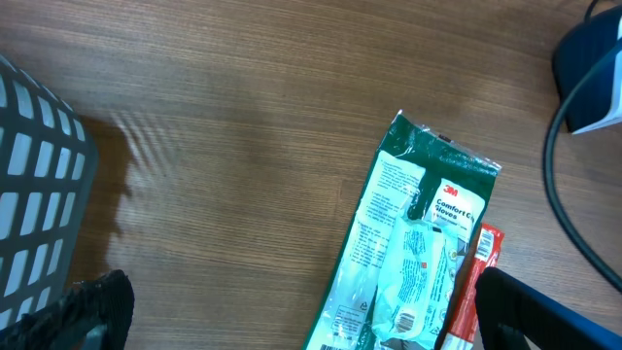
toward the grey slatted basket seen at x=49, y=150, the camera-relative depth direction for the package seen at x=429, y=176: closer
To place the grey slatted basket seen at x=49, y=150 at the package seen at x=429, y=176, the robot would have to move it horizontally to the right in the image.
